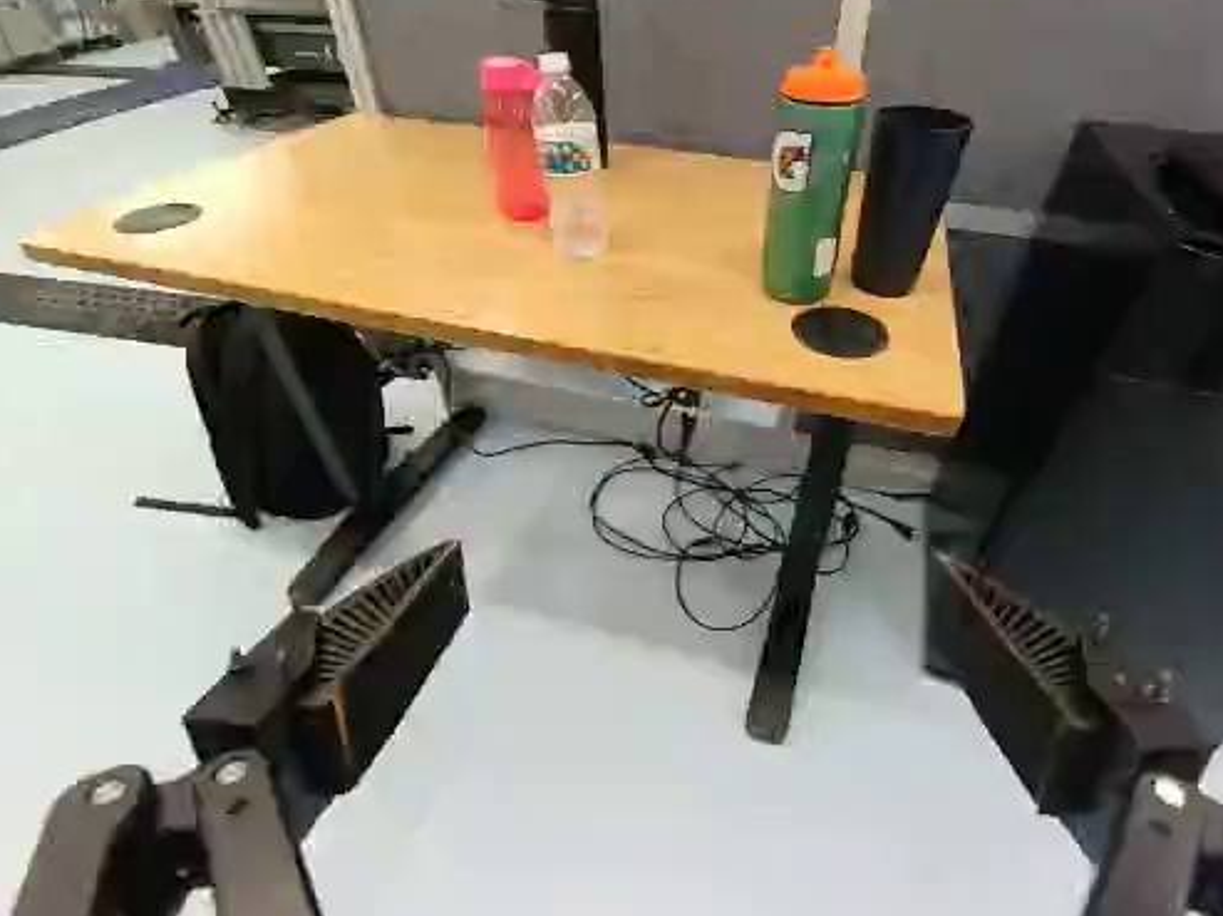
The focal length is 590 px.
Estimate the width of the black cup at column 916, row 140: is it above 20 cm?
No.
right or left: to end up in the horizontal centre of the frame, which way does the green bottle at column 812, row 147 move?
Left.
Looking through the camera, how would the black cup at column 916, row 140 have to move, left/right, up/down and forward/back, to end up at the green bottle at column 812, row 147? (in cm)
8.8 cm to the left, then 0.6 cm down, then 0.1 cm forward.
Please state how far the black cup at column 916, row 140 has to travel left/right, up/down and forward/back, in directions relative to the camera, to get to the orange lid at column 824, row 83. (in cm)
8.3 cm to the left, then 3.4 cm up, then 2.4 cm back.
